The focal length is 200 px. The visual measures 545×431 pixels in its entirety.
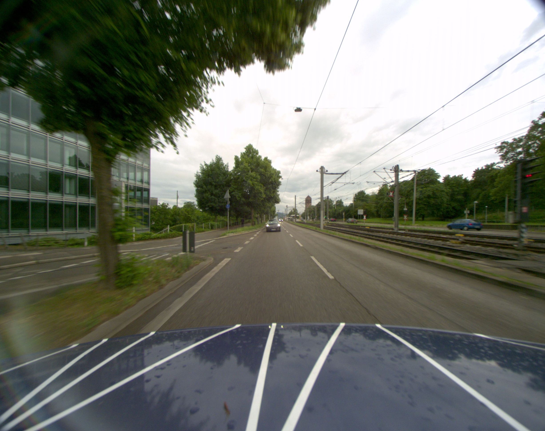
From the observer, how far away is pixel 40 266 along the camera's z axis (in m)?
8.09

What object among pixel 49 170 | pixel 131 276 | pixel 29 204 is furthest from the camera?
pixel 49 170

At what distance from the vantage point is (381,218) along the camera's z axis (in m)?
68.4

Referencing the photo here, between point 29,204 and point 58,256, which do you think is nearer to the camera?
point 58,256

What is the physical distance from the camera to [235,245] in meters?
12.6

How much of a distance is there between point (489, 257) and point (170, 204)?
6792 centimetres

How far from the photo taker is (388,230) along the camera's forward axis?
2696cm

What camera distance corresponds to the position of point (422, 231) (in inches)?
847

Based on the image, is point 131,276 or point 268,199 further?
point 268,199

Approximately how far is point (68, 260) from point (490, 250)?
19906 mm

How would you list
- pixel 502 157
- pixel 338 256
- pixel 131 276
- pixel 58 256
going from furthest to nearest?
1. pixel 502 157
2. pixel 58 256
3. pixel 338 256
4. pixel 131 276

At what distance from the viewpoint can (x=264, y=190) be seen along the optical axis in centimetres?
3339

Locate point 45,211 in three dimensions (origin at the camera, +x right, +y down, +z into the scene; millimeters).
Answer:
(-25155, -411, 22641)

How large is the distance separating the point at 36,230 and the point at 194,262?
87.6ft

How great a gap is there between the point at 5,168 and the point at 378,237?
35.6m

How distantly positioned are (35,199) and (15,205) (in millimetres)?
4853

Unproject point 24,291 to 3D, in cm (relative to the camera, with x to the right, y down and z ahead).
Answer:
(-624, 191, 510)

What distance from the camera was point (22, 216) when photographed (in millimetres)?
23381

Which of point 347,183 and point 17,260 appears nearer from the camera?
point 17,260

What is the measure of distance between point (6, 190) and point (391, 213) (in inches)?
3606

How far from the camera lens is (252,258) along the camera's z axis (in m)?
8.32

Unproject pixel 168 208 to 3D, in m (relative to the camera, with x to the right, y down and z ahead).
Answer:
(-31.37, -2.02, 61.43)

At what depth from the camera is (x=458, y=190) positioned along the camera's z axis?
57042 mm
